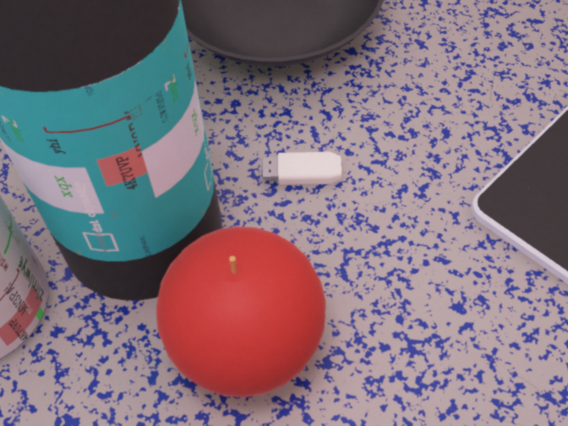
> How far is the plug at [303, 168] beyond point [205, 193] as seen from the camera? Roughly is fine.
0.06 m more distance.
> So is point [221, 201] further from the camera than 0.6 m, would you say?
No.
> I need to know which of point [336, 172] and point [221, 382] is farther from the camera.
That would be point [336, 172].
